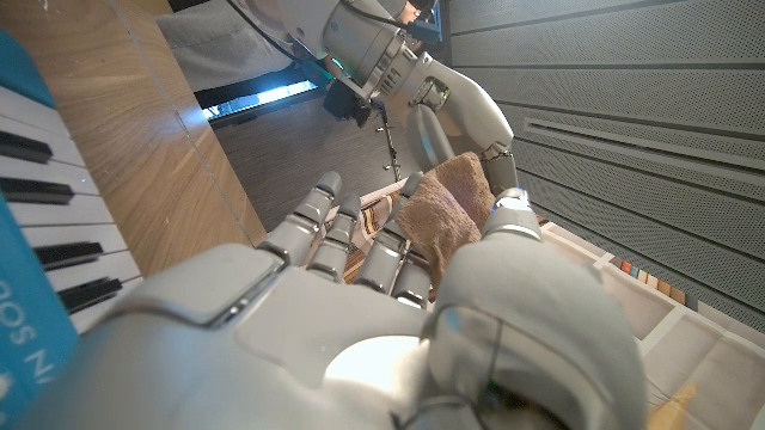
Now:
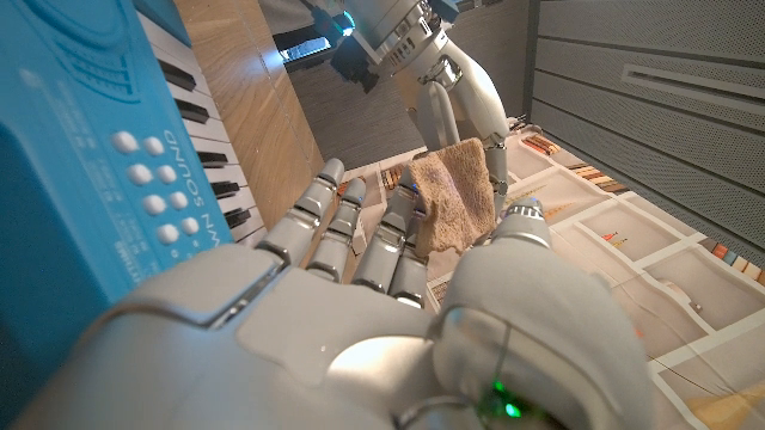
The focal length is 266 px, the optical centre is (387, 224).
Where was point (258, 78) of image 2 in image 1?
[173, 137]
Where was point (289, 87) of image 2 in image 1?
[215, 144]
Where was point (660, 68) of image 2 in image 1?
[550, 120]
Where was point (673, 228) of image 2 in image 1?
[588, 251]
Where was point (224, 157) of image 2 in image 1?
[96, 246]
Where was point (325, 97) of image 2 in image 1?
[260, 151]
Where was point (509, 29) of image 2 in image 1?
hidden
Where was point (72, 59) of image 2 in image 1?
out of view
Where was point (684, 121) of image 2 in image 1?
[574, 160]
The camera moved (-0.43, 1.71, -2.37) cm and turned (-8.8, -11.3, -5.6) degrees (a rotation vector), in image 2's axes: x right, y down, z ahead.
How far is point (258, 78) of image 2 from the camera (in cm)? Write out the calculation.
Same point in image 1: (173, 137)
Lens distortion: small, but non-square pixels can throw off triangulation
Depth ≈ 45.3 cm
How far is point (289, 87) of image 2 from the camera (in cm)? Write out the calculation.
Same point in image 1: (215, 144)
Lens distortion: small, but non-square pixels can throw off triangulation
Depth ≈ 67.4 cm
